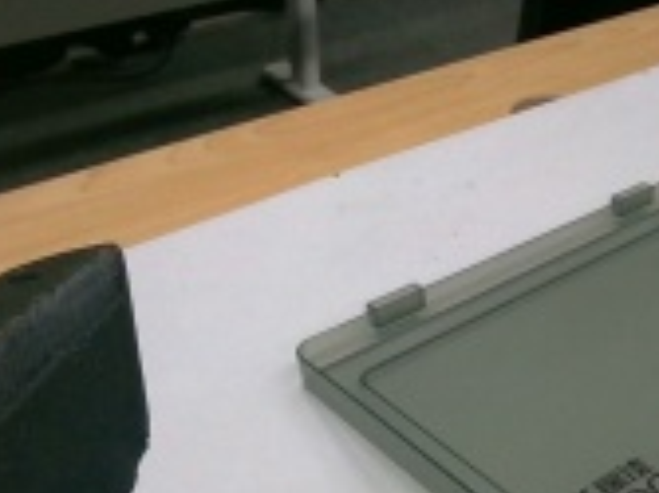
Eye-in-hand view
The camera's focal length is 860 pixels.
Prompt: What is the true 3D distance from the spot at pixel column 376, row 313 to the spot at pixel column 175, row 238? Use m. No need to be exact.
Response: 0.09 m

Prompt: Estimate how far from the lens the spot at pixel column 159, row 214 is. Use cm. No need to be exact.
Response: 39 cm

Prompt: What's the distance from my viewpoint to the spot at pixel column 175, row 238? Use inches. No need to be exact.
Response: 13 in

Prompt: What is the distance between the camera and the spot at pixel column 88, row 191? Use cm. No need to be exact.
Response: 40 cm

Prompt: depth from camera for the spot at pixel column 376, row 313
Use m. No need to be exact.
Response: 0.28 m

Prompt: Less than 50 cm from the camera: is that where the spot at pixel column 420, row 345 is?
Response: yes

